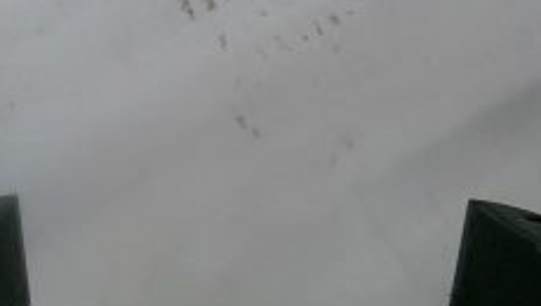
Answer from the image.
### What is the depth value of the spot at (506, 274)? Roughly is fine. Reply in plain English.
From where the picture was taken, the spot at (506, 274) is about 3 in away.

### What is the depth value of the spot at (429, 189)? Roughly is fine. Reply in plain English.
From where the picture was taken, the spot at (429, 189) is about 12 in away.

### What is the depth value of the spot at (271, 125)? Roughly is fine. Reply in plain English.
From where the picture was taken, the spot at (271, 125) is about 11 in away.

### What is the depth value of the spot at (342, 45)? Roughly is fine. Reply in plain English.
From where the picture was taken, the spot at (342, 45) is about 12 in away.

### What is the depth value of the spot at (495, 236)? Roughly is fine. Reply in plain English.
From where the picture was taken, the spot at (495, 236) is about 4 in away.

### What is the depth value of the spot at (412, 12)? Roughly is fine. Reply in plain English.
From where the picture was taken, the spot at (412, 12) is about 12 in away.

